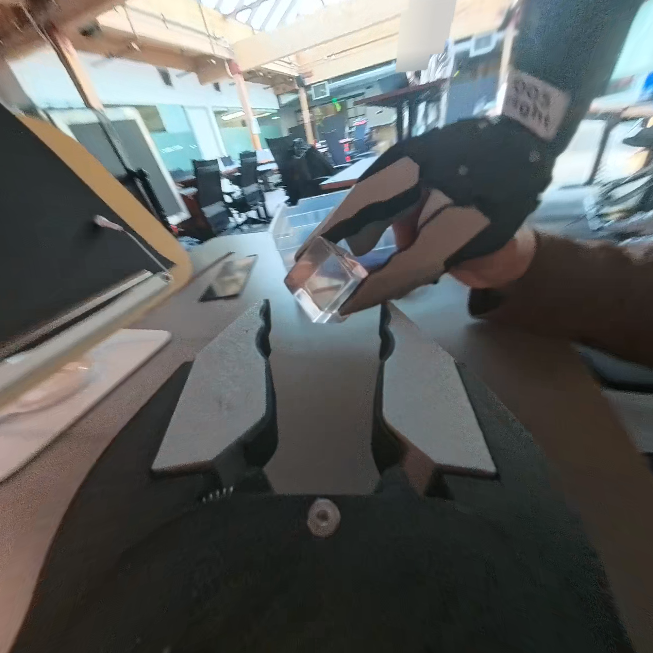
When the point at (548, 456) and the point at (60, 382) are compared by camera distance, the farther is the point at (60, 382).
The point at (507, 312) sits 265 mm from the camera.
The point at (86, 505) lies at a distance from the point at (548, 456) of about 228 mm.
